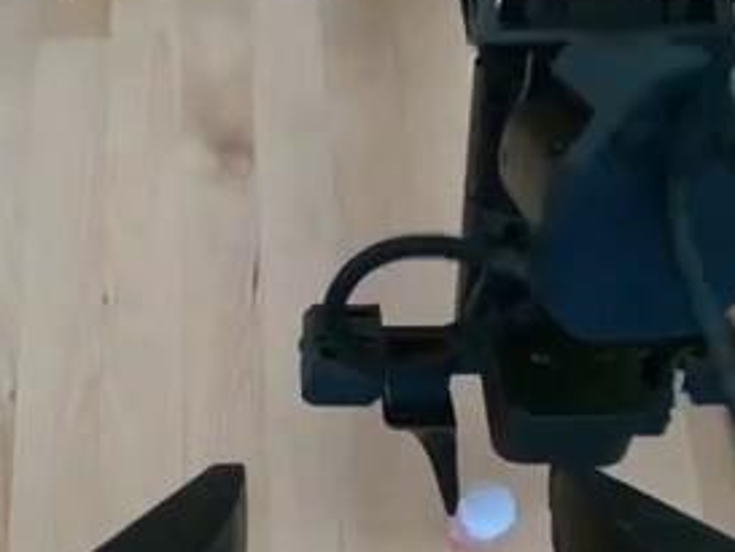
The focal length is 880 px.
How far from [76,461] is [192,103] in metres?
0.242

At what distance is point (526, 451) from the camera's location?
0.966ft

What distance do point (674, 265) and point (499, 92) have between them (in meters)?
0.088

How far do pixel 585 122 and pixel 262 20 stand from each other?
1.361 feet

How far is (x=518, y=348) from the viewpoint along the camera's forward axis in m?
0.302

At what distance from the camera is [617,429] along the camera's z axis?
28.6cm

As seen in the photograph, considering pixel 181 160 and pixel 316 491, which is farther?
pixel 181 160

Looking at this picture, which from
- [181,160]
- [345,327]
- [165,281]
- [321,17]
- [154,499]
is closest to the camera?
[345,327]

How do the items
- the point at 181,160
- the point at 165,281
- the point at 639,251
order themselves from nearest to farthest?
the point at 639,251
the point at 165,281
the point at 181,160

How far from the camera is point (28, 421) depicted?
0.475 meters

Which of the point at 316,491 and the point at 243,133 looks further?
the point at 243,133

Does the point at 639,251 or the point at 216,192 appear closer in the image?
the point at 639,251

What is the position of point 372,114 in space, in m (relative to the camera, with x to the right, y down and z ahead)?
(0.002, -0.103, 0.574)

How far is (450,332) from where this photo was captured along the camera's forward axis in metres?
0.348

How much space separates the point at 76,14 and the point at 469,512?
42.1cm

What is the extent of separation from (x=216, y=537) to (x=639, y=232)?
18.0cm

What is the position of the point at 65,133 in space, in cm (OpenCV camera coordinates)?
(-19.4, -9.1, 55.5)

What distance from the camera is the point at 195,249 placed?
526 mm

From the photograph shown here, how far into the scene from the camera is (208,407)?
0.485 m

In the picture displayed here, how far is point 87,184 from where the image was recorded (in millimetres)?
540

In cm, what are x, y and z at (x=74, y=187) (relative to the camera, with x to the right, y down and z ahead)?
(-18.4, -5.5, 53.9)

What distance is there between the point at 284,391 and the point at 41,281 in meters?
0.162

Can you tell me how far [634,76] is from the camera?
224 mm
